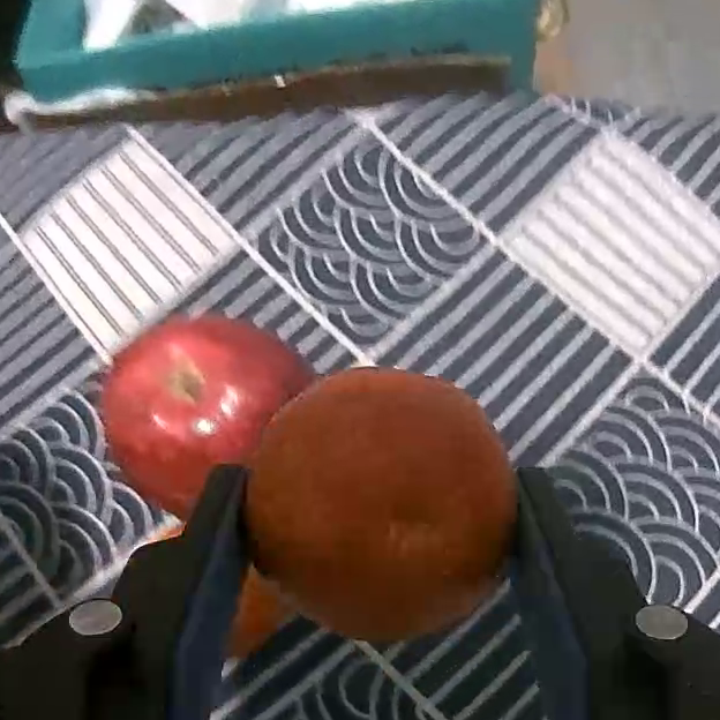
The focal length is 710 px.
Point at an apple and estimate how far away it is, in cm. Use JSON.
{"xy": [187, 410], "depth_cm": 19.9}
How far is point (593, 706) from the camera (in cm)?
6.5
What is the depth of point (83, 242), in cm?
29.1
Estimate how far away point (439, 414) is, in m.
0.10
